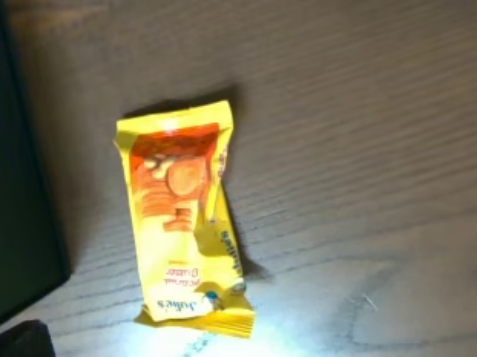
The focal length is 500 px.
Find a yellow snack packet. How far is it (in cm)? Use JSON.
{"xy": [174, 141], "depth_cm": 25.4}
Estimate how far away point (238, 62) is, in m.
0.267
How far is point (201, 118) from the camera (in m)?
0.255
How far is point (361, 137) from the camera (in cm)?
26.8
